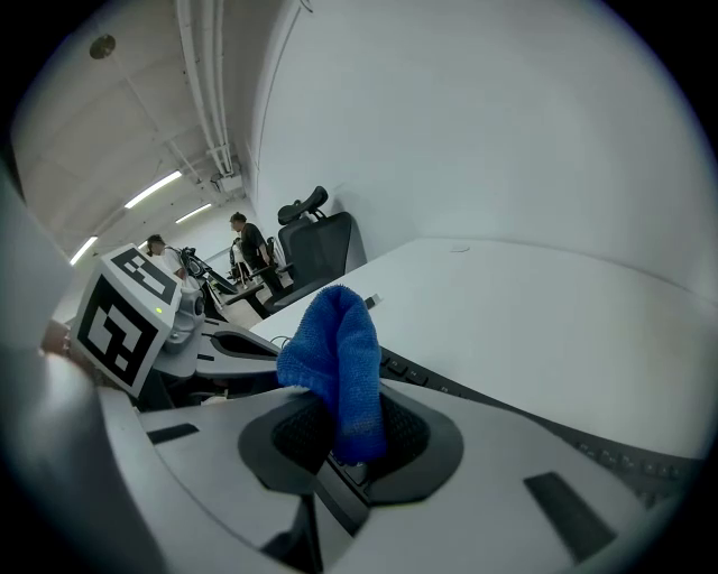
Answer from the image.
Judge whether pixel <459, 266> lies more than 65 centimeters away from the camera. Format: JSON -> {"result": false}
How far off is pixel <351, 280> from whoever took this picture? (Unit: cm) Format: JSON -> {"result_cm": 43.2}
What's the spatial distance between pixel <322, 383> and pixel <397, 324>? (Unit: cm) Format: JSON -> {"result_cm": 17.0}
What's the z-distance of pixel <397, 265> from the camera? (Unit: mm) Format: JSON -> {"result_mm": 425}
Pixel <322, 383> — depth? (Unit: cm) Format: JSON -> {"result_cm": 8.1}
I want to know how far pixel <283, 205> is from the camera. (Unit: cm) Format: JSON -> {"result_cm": 174.8}
